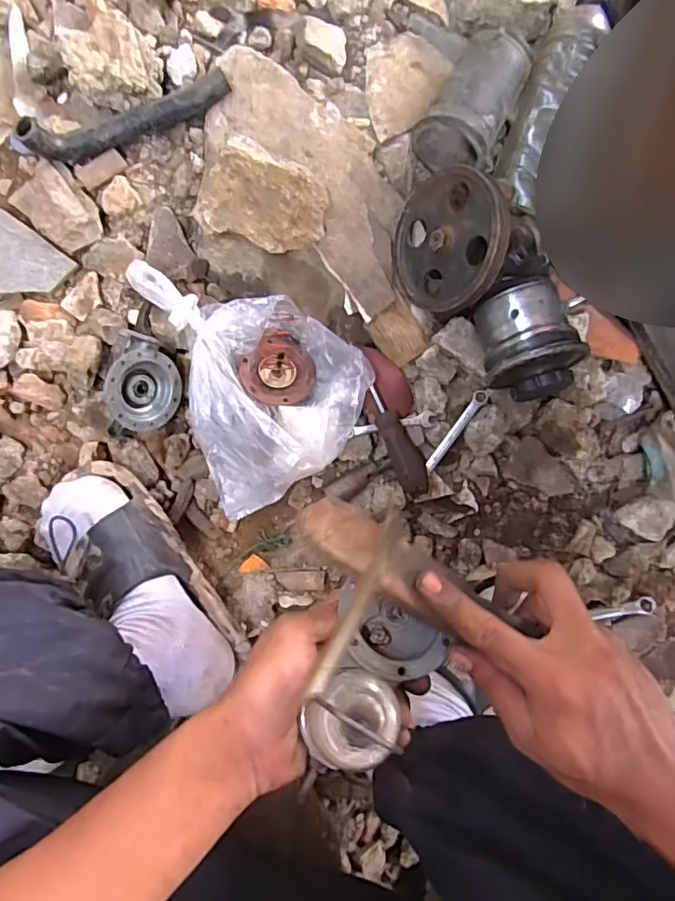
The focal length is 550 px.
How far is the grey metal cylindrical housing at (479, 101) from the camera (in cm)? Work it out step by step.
Edges: (516, 34), (430, 171)
Real size ≈ 16.8 cm
Size in pixels = √((516 - 430)² + (171 - 34)²) = 162 px
Distance = focal length · real size / size in pixels = 550 · 16.8 / 162 = 57.0 cm
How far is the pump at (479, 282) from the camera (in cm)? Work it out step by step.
Edges: (412, 193), (572, 380)
Real size ≈ 24.2 cm
Size in pixels = √((572 - 412)² + (380 - 193)²) = 246 px
Distance = focal length · real size / size in pixels = 550 · 24.2 / 246 = 54.1 cm
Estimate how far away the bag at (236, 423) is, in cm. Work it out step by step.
Edges: (134, 260), (241, 519)
Real size ≈ 28.5 cm
Size in pixels = √((241 - 134)² + (519 - 260)²) = 280 px
Distance = focal length · real size / size in pixels = 550 · 28.5 / 280 = 56.0 cm
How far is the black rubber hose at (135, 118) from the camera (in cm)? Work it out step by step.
Edges: (19, 148), (228, 93)
Real size ≈ 21.5 cm
Size in pixels = √((228 - 19)² + (148 - 93)²) = 216 px
Distance = focal length · real size / size in pixels = 550 · 21.5 / 216 = 54.7 cm
